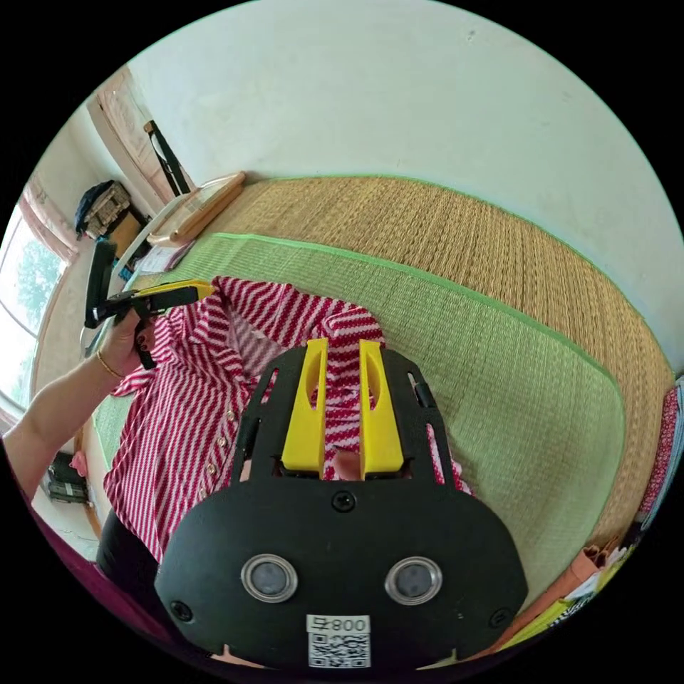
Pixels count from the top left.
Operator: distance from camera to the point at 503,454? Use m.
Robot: 0.177 m
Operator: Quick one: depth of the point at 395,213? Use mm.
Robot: 344 mm
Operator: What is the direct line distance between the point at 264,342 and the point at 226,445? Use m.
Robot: 0.161 m
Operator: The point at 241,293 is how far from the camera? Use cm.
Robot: 30.2 cm
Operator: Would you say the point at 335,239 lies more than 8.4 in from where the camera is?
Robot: yep
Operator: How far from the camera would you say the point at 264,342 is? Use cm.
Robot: 28.4 cm
